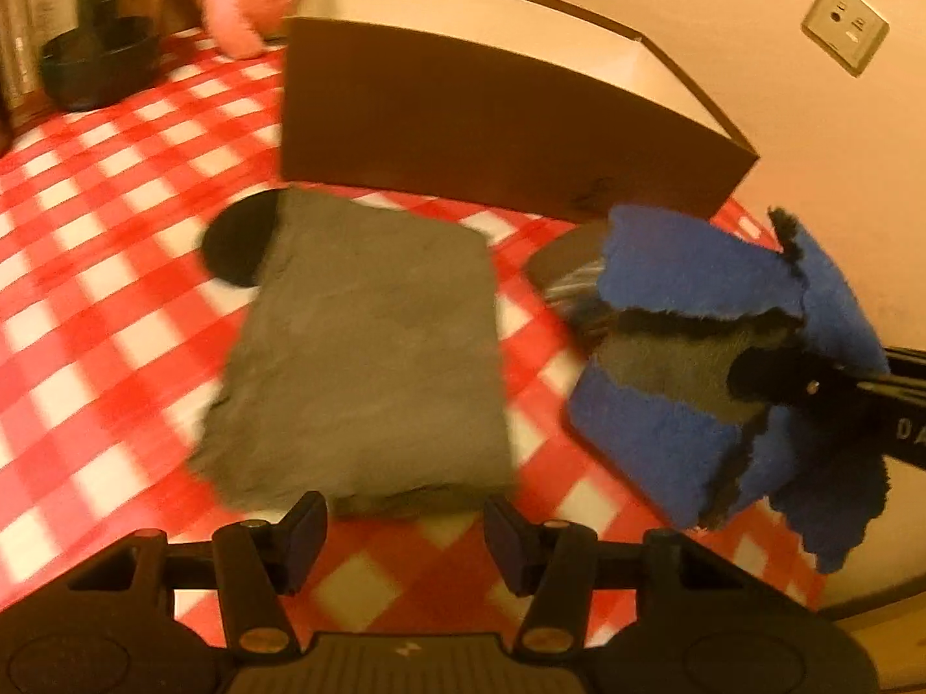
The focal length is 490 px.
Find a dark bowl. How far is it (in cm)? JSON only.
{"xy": [98, 64], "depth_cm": 27.1}
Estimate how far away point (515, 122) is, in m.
0.259
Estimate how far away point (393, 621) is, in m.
0.183
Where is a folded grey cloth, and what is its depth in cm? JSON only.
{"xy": [370, 369], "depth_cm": 23.1}
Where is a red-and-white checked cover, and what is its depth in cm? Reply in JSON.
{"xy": [46, 284], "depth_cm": 22.1}
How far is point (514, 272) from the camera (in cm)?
29.3
